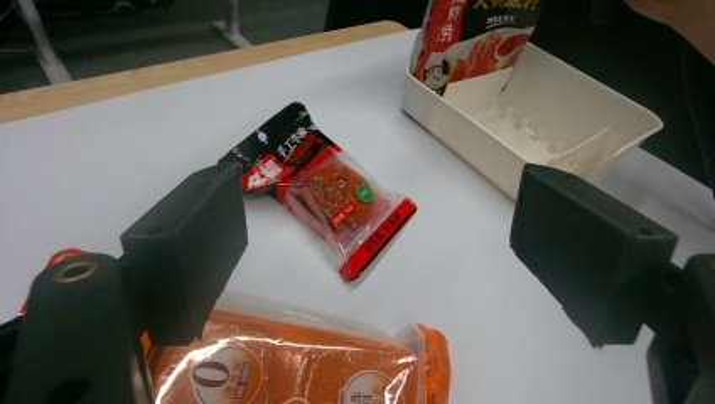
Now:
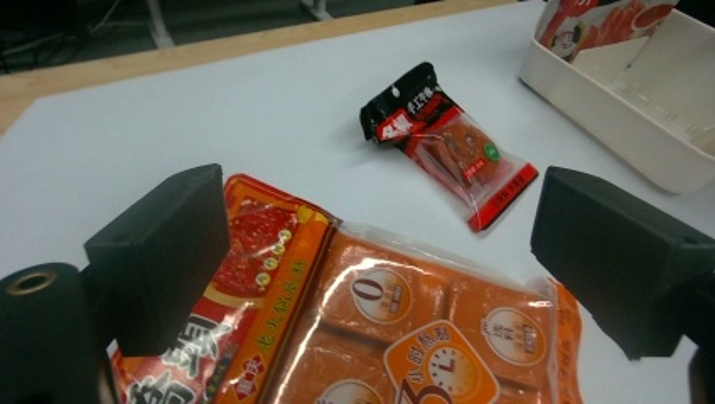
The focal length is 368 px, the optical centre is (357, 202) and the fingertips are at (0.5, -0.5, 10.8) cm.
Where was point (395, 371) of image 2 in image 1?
out of view
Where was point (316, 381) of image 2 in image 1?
out of view
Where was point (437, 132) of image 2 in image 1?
[304, 178]
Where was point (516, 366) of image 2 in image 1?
out of view
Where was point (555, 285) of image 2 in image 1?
[425, 332]
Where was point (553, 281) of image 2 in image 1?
[425, 328]
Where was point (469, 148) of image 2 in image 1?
[340, 192]
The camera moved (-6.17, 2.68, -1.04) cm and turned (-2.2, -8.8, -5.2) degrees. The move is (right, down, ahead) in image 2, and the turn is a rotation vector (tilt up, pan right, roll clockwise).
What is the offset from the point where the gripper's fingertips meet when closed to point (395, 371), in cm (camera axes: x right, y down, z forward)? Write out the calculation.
In image 1: out of view, so can't triangulate
Depth by eye ≈ 19.0 cm
Right of the camera = (x - centre x) * depth / focal length = (395 - 357) * 19.0 / 368 = 2.0 cm
Down from the camera = (y - centre y) * depth / focal length = (371 - 202) * 19.0 / 368 = 8.7 cm
From the fingertips = (right, down, depth) - fingertips = (2.0, 8.7, 19.0) - (0.5, -0.5, 10.8) = (1.5, 9.2, 8.2) cm
Between the fingers? no
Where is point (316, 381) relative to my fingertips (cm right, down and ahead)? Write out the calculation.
In image 1: out of view, so can't triangulate
Depth by eye ≈ 18.4 cm
Right of the camera = (x - centre x) * depth / focal length = (316 - 357) * 18.4 / 368 = -2.0 cm
Down from the camera = (y - centre y) * depth / focal length = (381 - 202) * 18.4 / 368 = 8.9 cm
From the fingertips = (right, down, depth) - fingertips = (-2.0, 8.9, 18.4) - (0.5, -0.5, 10.8) = (-2.5, 9.4, 7.6) cm
Between the fingers? no
